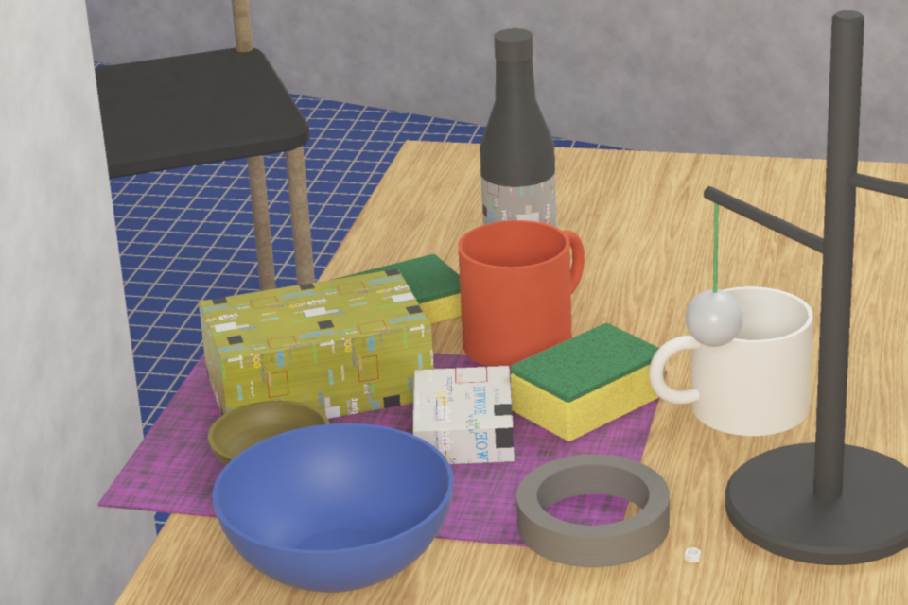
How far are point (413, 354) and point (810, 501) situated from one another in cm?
32.2

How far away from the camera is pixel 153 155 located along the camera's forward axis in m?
3.10

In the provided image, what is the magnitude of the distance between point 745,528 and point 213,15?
337.5 cm

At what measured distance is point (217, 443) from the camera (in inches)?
58.46

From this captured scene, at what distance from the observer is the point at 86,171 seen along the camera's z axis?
2075mm

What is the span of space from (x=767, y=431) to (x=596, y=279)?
0.28m

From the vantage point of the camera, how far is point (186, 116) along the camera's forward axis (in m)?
3.22

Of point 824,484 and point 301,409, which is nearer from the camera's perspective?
point 824,484

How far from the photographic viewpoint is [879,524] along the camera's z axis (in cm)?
136.3

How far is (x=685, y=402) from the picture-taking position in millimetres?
1511

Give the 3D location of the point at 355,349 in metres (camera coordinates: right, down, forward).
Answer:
(-0.073, 0.035, 1.523)

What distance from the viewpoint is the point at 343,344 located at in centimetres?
151.9

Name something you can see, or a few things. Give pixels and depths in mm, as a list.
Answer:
- bowl [334,505]: 1415 mm
- ball [714,318]: 1411 mm

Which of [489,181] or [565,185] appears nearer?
[489,181]

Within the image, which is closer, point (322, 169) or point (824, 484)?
point (824, 484)

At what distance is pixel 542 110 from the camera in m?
4.26

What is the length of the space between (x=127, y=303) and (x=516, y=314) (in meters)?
2.19

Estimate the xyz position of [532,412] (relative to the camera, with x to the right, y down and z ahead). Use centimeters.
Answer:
(5.8, 8.1, 151.7)
